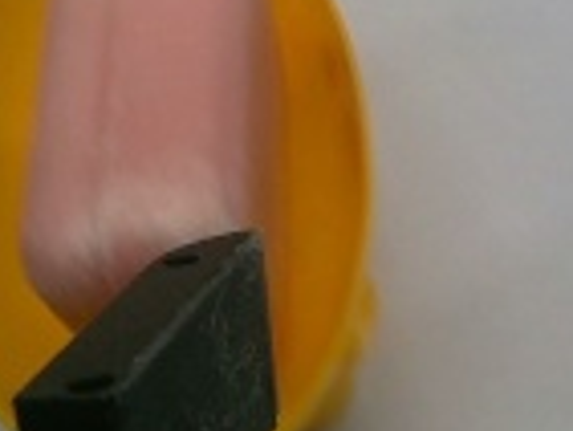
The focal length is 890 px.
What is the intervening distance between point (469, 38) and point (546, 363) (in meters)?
0.093

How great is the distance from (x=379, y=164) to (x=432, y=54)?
37 mm

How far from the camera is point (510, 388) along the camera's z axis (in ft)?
0.605

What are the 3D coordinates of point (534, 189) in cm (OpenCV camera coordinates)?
(6.0, -0.7, 20.9)

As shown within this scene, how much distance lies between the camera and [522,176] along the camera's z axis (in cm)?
21.2

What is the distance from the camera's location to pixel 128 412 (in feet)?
0.250

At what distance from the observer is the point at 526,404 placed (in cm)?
18.2

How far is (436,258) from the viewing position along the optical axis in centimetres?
20.2

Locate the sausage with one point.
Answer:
[144, 71]

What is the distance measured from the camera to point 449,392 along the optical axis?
0.185 meters

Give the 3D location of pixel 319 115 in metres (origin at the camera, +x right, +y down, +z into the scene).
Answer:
(0.007, -0.018, 0.172)

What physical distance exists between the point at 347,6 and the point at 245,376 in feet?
0.531

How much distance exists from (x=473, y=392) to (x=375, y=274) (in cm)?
3.6

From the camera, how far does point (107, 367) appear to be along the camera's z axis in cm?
8.0

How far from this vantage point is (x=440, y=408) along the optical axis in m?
0.184
